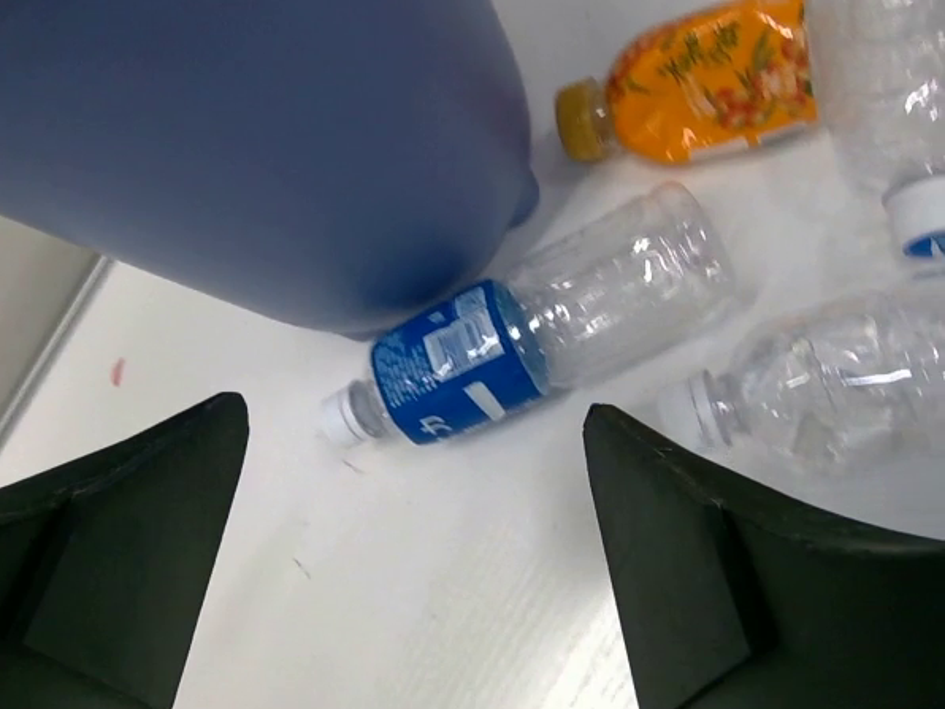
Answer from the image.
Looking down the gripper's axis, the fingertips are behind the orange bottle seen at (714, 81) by 0.189 m.
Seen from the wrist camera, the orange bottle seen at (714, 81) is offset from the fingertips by 0.130 m to the right.
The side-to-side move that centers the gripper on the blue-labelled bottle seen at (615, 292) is 0.095 m to the right.
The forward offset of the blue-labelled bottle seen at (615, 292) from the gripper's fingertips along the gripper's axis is 0.140 m.
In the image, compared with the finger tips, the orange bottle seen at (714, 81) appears higher.
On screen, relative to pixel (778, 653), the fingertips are higher.
